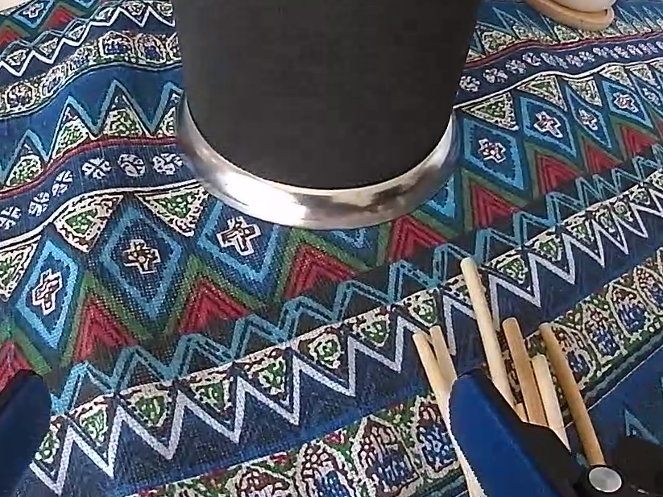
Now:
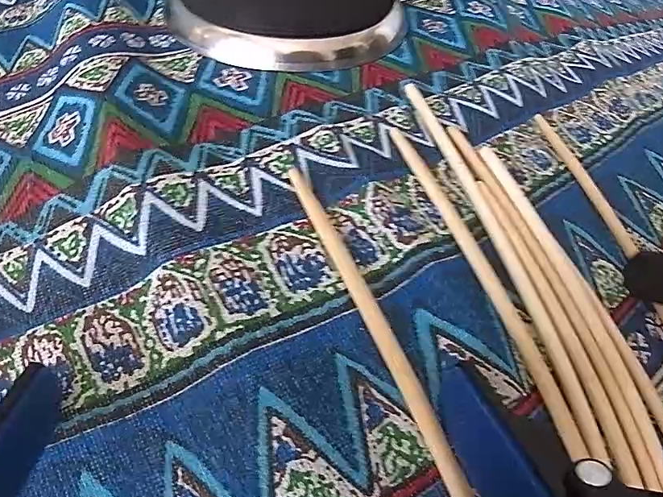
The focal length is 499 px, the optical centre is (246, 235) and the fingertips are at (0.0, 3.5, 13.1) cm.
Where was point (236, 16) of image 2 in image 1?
[248, 158]
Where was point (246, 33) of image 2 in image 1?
[260, 177]
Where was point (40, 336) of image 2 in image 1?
out of view
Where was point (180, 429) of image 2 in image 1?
out of view
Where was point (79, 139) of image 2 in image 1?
[59, 313]
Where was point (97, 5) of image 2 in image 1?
[100, 106]
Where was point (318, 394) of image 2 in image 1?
out of view
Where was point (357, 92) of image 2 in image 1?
[381, 266]
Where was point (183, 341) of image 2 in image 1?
out of view
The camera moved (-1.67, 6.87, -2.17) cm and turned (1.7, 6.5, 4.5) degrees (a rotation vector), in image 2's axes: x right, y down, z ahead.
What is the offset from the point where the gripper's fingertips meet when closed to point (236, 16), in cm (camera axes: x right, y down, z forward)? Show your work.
Same point in image 1: (248, 158)
Lens distortion: too large to triangulate
Depth ≈ 18.9 cm
Right of the camera ≈ -0.4 cm
Down from the camera ≈ -8.9 cm
From the fingertips = (right, down, depth) − fingertips = (-0.4, -8.9, 18.9) − (0.0, 3.5, 13.1) = (-0.4, -12.4, 5.8) cm
Between the fingers? no
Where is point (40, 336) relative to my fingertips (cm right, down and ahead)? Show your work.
Same point in image 1: out of view, so can't triangulate
Depth ≈ 12.4 cm
Right of the camera ≈ -5.5 cm
Down from the camera ≈ 2.7 cm
From the fingertips = (right, down, depth) − fingertips = (-5.5, 2.7, 12.4) − (0.0, 3.5, 13.1) = (-5.5, -0.8, -0.7) cm
Between the fingers? no
